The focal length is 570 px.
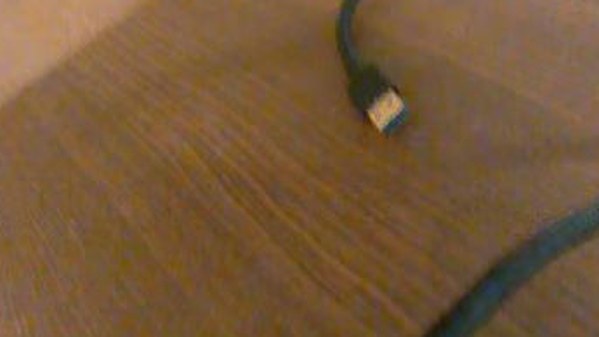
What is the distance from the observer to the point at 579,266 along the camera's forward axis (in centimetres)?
15.9

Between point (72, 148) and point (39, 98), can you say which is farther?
point (39, 98)

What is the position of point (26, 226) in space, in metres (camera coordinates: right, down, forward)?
(-0.119, 0.025, 0.240)

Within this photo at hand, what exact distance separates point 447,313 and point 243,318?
0.063 meters

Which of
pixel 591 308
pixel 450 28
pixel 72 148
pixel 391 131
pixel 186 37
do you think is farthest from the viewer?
pixel 186 37

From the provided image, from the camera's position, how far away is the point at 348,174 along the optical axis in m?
0.207

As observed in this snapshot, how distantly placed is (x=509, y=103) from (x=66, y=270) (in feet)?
0.585

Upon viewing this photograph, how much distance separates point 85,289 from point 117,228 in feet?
0.092

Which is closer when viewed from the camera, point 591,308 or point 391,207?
point 591,308

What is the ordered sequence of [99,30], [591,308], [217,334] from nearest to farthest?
1. [591,308]
2. [217,334]
3. [99,30]

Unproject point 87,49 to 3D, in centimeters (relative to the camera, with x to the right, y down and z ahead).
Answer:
(-12.3, -6.9, 33.0)

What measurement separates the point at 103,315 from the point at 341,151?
106mm

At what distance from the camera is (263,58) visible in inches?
10.71

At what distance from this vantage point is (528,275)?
16.1 centimetres

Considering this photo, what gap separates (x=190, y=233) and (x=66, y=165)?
8.9cm

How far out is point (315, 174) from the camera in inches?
8.33

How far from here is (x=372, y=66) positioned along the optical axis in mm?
241

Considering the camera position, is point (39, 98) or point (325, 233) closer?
point (325, 233)

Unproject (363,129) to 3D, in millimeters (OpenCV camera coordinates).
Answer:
(25, -15, 221)

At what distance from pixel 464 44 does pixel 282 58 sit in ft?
0.267

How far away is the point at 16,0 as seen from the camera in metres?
0.292

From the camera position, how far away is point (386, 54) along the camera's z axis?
0.812 feet

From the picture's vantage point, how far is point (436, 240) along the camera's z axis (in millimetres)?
178
